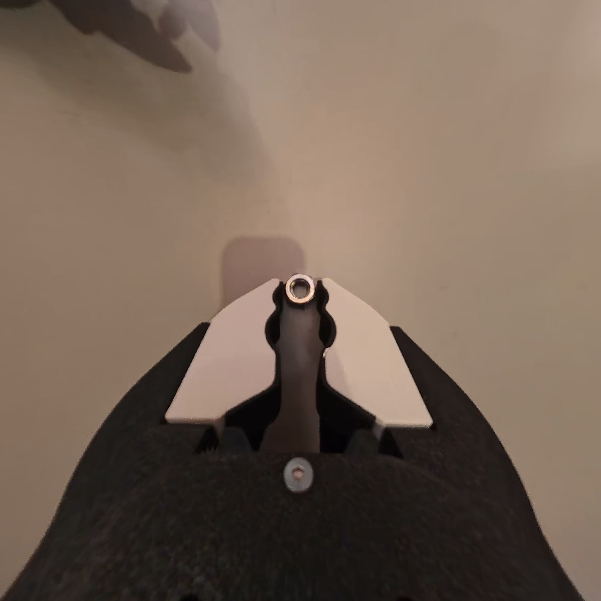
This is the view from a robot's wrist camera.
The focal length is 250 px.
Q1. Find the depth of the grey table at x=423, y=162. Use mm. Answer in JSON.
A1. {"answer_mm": 153}

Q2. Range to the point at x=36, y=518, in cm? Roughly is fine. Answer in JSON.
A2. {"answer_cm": 14}

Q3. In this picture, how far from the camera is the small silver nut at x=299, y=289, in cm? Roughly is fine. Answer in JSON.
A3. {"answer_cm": 15}

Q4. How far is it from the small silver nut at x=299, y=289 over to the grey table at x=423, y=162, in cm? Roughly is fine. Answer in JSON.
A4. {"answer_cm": 11}

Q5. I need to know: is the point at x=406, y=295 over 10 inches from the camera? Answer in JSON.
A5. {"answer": false}

